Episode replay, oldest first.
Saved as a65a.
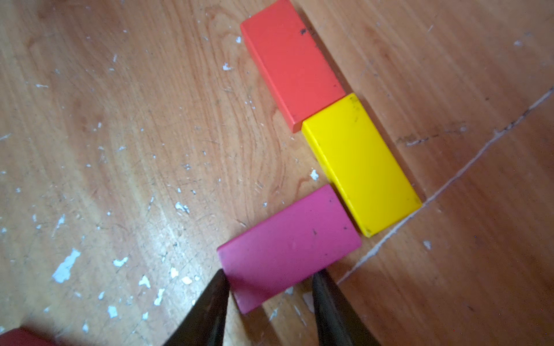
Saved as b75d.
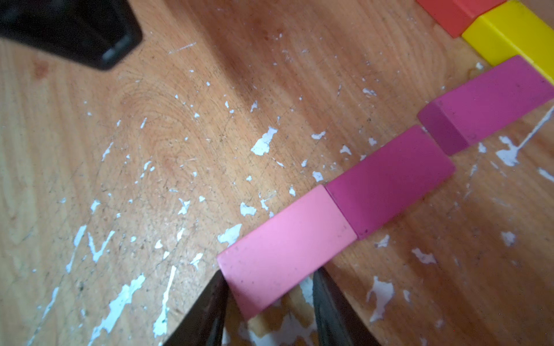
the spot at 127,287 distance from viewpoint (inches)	4
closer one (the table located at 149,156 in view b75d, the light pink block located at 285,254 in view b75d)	light pink block
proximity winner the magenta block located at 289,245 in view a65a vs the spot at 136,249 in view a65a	magenta block located at 289,245 in view a65a
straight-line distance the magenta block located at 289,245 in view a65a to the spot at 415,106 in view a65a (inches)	4
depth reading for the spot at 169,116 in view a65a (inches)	5
